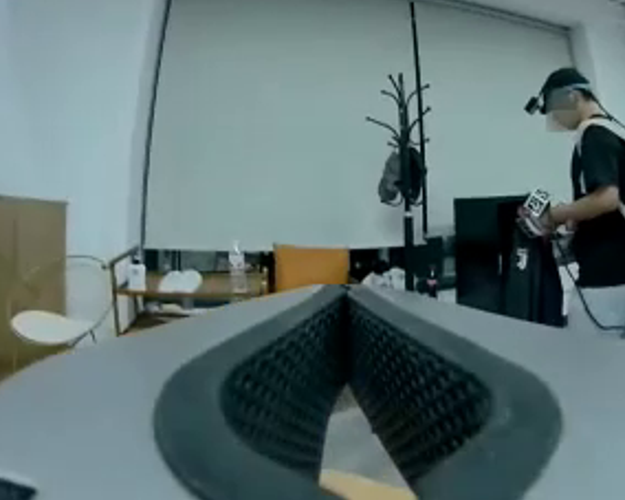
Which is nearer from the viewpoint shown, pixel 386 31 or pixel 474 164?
pixel 386 31

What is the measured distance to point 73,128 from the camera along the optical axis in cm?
151.5

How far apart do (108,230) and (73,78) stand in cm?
85.1

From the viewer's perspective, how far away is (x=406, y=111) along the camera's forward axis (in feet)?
5.269

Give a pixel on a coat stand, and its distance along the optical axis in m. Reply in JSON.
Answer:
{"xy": [403, 139], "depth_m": 1.616}

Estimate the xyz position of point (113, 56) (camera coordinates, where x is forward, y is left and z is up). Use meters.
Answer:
(1.472, 1.134, 0.964)

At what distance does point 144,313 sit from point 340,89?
1701 mm

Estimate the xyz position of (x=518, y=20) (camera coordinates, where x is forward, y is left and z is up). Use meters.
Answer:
(2.019, -1.775, 1.816)

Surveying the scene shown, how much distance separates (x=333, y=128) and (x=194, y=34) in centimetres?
105.5

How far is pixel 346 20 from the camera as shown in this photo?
1.797 metres

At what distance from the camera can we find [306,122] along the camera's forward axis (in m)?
1.876

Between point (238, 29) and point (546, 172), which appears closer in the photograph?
point (238, 29)

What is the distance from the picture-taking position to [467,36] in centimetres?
196.2

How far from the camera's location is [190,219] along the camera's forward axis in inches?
73.77

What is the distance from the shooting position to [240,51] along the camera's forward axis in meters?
1.737

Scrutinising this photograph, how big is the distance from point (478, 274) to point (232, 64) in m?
1.882

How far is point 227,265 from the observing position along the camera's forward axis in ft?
6.419

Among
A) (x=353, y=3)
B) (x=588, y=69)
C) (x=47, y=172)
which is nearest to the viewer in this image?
(x=47, y=172)
